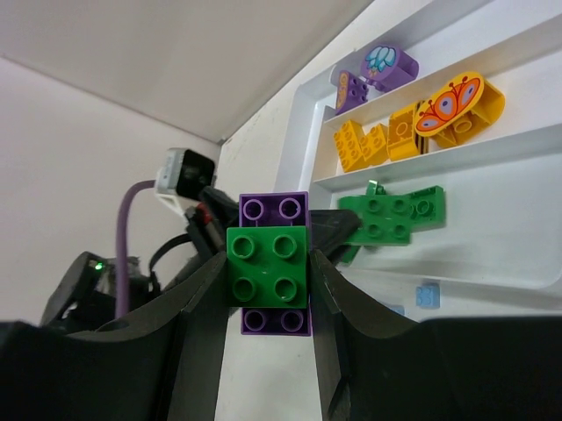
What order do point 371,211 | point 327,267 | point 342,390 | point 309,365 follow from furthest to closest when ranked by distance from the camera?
point 309,365 > point 371,211 > point 327,267 > point 342,390

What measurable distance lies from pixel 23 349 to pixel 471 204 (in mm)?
299

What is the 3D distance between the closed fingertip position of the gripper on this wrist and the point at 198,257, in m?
0.130

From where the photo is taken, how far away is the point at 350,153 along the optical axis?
1.267 feet

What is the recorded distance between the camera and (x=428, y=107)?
0.978 feet

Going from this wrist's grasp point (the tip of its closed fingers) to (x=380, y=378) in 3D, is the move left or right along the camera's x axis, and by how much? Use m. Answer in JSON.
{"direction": "right", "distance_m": 0.019}

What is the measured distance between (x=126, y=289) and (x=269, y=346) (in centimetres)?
28.1

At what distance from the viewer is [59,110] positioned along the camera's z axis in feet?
2.646

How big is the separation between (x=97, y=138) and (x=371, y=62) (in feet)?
2.346

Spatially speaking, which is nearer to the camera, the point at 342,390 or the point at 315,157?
the point at 342,390

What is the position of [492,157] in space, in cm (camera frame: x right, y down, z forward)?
(16.0, -4.3, 26.3)

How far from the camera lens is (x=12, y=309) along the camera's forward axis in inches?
27.03

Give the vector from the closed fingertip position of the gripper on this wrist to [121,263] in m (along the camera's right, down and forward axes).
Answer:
(-0.113, 0.018, 0.104)

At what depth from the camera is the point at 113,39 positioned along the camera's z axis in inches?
25.90

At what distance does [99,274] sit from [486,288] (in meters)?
0.277

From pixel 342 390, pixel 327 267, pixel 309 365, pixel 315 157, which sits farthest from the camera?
pixel 315 157

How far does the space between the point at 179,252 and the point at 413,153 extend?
0.712 m

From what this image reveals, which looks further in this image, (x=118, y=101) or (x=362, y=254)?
(x=118, y=101)

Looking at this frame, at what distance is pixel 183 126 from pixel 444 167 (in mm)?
781

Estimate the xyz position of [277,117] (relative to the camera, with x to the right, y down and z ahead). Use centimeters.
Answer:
(-0.9, -18.4, 66.5)

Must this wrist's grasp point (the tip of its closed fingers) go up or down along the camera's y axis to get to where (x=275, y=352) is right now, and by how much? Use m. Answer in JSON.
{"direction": "down", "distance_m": 0.166}

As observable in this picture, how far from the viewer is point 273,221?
0.158 metres

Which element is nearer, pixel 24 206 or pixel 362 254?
pixel 362 254

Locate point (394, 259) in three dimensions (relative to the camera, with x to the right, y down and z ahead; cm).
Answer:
(10.5, 4.3, 32.6)

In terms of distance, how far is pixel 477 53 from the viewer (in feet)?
0.896

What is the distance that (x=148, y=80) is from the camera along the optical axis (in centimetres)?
76.2

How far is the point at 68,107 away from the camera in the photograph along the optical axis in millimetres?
819
